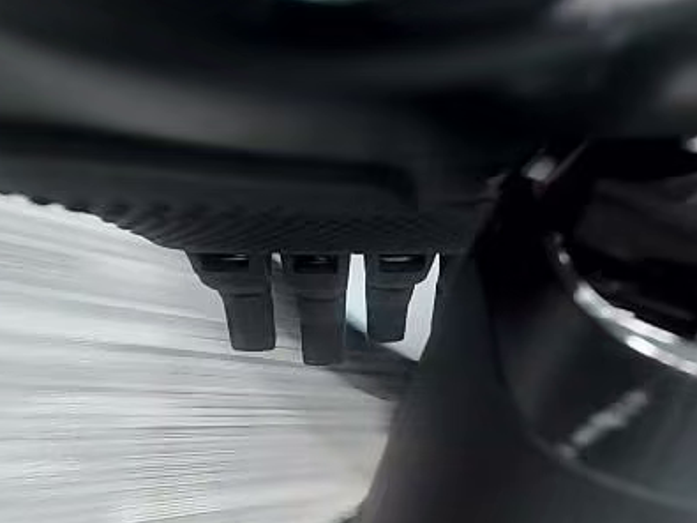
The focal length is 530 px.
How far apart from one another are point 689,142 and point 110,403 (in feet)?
2.131

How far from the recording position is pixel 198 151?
59 mm

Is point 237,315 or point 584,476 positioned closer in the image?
point 584,476

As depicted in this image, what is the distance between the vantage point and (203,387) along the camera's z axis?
0.695 m

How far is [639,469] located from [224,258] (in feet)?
0.301

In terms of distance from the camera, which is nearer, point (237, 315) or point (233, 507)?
point (237, 315)

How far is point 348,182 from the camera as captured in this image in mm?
63

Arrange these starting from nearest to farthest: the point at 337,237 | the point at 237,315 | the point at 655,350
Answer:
1. the point at 655,350
2. the point at 337,237
3. the point at 237,315

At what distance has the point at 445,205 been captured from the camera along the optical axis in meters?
0.069

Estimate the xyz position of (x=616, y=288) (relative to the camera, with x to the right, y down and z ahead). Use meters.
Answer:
(0.031, 0.003, 0.061)

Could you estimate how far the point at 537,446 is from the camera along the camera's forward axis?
0.181ft

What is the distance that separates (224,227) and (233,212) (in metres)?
0.011

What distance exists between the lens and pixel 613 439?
5.2cm

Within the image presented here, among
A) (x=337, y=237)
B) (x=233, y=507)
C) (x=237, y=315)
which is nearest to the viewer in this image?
(x=337, y=237)

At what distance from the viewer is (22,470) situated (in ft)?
1.699

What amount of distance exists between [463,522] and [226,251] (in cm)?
6.8

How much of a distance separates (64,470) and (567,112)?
24.19 inches

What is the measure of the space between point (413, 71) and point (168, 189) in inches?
1.29

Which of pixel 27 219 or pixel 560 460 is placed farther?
pixel 27 219

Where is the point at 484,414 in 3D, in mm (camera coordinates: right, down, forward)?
(15, 17, 59)

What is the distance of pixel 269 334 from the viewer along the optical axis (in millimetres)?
163

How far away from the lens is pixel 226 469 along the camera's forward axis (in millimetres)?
652

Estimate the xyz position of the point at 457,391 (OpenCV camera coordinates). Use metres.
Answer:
(0.013, 0.016, 0.062)
